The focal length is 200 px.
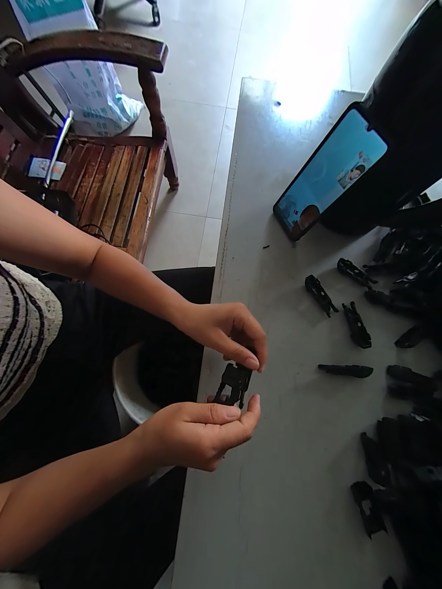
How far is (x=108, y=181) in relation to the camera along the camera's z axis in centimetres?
70.8

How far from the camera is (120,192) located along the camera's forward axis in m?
0.675

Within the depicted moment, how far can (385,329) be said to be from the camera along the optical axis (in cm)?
32.3

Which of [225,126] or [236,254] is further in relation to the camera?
[225,126]

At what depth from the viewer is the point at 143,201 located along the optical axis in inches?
26.50

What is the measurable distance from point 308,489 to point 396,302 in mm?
303

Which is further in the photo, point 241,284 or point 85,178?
point 85,178

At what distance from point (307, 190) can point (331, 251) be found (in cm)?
11.9

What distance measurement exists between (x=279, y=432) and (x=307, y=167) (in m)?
0.386

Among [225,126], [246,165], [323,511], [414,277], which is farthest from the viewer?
[225,126]

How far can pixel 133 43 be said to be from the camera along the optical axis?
1.806 ft

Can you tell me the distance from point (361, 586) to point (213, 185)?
1285mm

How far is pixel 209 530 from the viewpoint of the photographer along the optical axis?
0.806 ft

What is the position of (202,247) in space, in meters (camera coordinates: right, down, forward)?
(-0.091, -0.231, 0.972)

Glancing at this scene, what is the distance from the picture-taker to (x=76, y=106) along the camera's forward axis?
1044 mm

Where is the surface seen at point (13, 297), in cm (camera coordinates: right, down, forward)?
(-23.4, 0.4, 22.0)

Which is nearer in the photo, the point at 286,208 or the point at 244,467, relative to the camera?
the point at 244,467

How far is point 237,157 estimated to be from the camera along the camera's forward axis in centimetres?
39.5

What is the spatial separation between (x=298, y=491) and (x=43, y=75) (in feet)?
5.932

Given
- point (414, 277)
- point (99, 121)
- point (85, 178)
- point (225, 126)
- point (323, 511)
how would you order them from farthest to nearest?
point (225, 126) > point (99, 121) > point (85, 178) > point (414, 277) > point (323, 511)

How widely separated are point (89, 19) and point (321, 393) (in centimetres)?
163.0

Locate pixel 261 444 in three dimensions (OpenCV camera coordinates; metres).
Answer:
(0.057, 0.212, 0.277)

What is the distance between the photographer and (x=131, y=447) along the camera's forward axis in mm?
199
